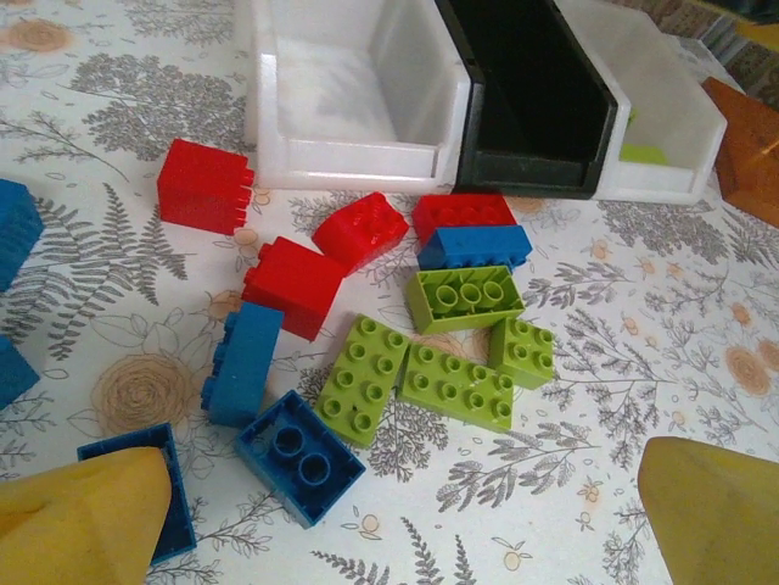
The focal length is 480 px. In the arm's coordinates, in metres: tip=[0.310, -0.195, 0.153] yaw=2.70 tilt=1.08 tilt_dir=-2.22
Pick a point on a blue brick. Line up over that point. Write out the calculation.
Blue brick: pixel (287, 447)
Going straight down, the gripper lands at: (290, 541)
Error right in the picture ≈ -0.008 m
Error up in the picture ≈ 0.035 m
Picture right, in the arm's axes = (cos(yaw), sin(yaw)) = (cos(2.70), sin(2.70)) = (-0.904, 0.427)
Picture up, in the arm's axes = (-sin(yaw), cos(yaw)) = (-0.427, -0.904)
Move = error right · picture right + error up · picture up = -0.008 · (-0.904, 0.427) + 0.035 · (-0.427, -0.904) = (-0.008, -0.035) m
Goal = tip + move = (0.310, -0.195) + (-0.008, -0.035) = (0.302, -0.230) m
Length of the move = √((-0.008)² + (-0.035)²) = 0.036 m
Lined up before the move (within 0.02 m)? 0.036 ≥ 0.02, so no
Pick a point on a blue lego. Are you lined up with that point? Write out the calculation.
Blue lego: pixel (231, 396)
Going straight down, the gripper lands at: (290, 541)
Error right in the picture ≈ -0.034 m
Error up in the picture ≈ 0.048 m
Picture right, in the arm's axes = (cos(yaw), sin(yaw)) = (cos(2.70), sin(2.70)) = (-0.904, 0.427)
Picture up, in the arm's axes = (-sin(yaw), cos(yaw)) = (-0.427, -0.904)
Move = error right · picture right + error up · picture up = -0.034 · (-0.904, 0.427) + 0.048 · (-0.427, -0.904) = (0.010, -0.058) m
Goal = tip + move = (0.310, -0.195) + (0.010, -0.058) = (0.320, -0.253) m
Length of the move = √(0.010² + (-0.058)²) = 0.059 m
Lined up (within 0.02 m)? 0.059 ≥ 0.02, so no
